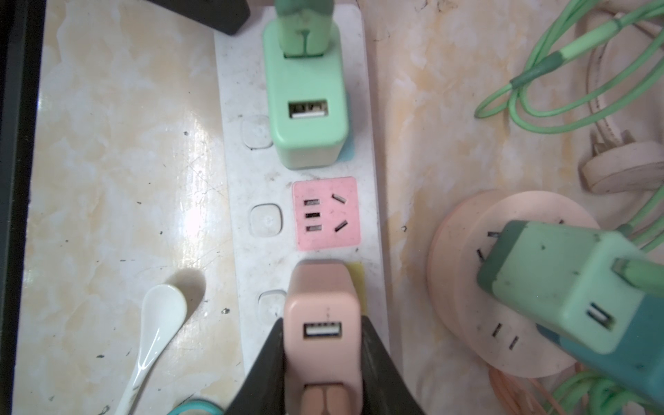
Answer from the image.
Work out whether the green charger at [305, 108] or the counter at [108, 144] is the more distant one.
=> The counter
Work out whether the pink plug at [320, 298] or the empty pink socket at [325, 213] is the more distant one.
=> The empty pink socket
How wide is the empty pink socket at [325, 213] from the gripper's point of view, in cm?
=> 3.3 centimetres
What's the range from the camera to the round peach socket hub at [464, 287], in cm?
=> 12.8 centimetres
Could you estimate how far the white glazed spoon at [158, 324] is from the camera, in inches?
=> 5.3 inches
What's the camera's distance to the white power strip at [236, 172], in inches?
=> 4.6 inches
